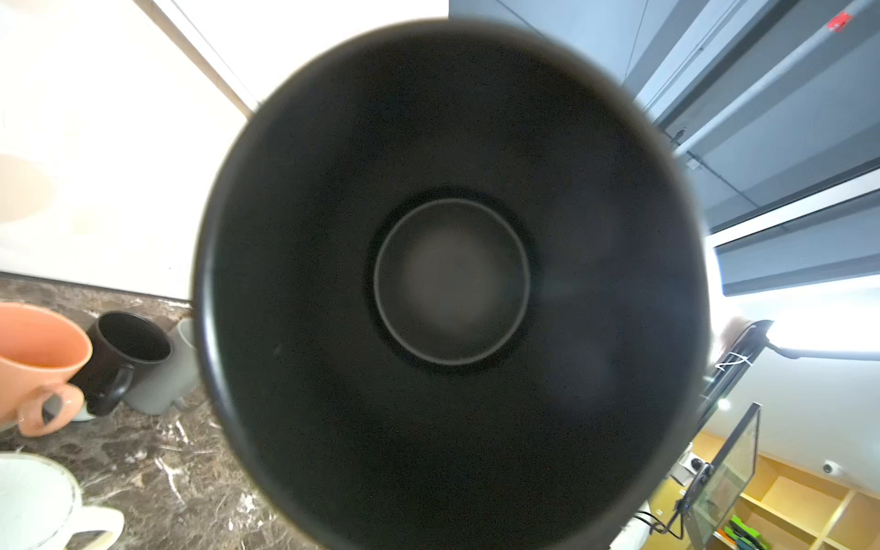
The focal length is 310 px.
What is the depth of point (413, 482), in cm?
7.0
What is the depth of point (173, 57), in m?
0.447
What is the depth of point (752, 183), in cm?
240.8
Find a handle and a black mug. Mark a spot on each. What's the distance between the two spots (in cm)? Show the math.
Handle: pixel (71, 402), depth ≈ 30.1 cm
Black mug: pixel (129, 342), depth ≈ 42.4 cm
Difference in the image plane ≈ 7.2 cm
Depth difference = 42.4 − 30.1 = 12.3 cm
Distance = √(difference in the image plane² + depth difference²) = √(7.2² + 12.3²) = 14.3 cm
